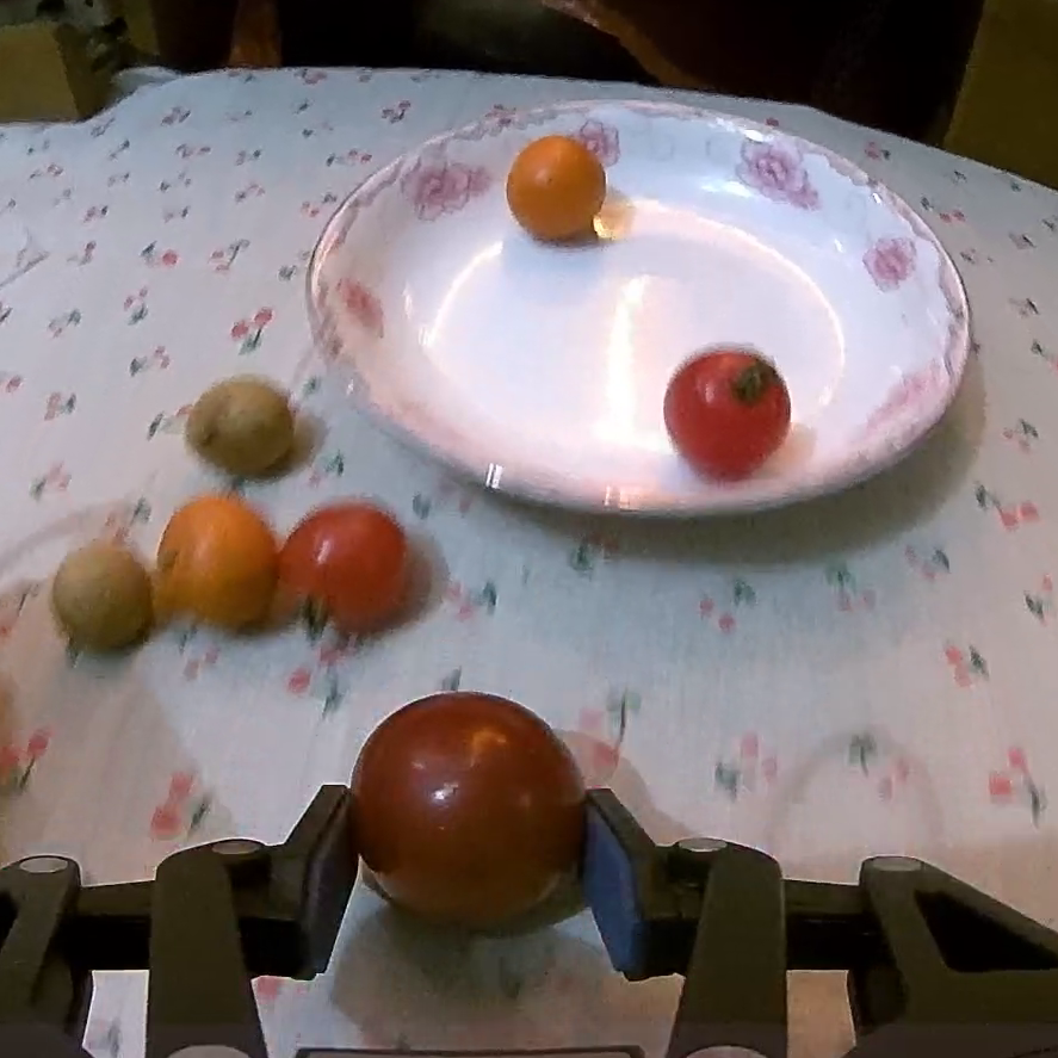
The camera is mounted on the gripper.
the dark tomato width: 3.5 centimeters
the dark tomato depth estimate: 12.1 centimeters
